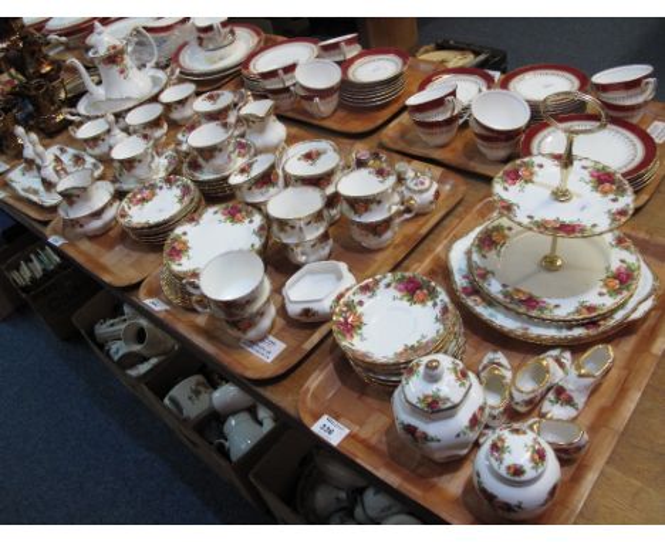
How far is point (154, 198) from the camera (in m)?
1.545
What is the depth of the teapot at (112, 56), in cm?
190.3
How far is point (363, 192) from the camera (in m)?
1.265
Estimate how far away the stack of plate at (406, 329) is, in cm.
108.5
